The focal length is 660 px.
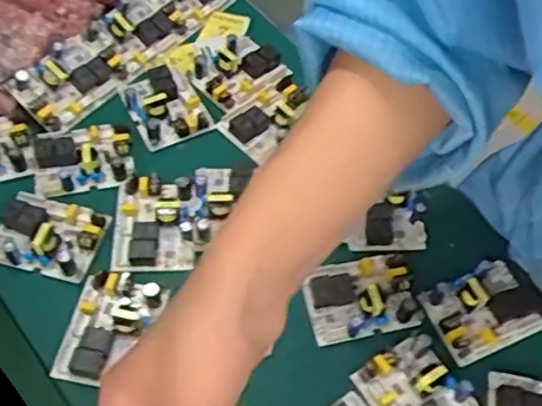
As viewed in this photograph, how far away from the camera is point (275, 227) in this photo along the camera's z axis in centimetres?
31.0

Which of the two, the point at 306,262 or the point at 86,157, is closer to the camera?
the point at 306,262

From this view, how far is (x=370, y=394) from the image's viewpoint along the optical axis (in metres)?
0.471

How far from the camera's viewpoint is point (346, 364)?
1.582 ft

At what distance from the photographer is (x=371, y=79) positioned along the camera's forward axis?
0.327 metres

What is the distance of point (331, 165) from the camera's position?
0.323 m

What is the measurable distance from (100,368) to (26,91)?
267 millimetres

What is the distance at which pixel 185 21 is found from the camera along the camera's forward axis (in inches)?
26.42

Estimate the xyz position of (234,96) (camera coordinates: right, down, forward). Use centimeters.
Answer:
(-3.4, -9.9, 61.5)

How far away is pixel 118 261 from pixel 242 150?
5.68 inches

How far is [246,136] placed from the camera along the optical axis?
58.6 cm

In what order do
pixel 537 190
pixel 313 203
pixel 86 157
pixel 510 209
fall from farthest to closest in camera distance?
pixel 86 157, pixel 510 209, pixel 537 190, pixel 313 203

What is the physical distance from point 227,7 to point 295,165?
1.390 feet

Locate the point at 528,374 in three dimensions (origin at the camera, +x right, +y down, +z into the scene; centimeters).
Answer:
(19.0, 12.7, 48.0)

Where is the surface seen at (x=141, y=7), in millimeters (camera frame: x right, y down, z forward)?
(-126, -190, 651)

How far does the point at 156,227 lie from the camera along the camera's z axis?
20.62 inches

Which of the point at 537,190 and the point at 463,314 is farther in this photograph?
the point at 463,314

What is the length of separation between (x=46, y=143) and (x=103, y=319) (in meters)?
0.163

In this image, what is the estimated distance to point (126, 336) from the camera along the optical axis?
47.6 cm

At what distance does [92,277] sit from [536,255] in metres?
0.327

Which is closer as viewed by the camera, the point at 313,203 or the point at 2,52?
the point at 313,203

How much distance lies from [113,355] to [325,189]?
233mm

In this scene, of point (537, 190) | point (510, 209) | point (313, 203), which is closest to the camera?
point (313, 203)
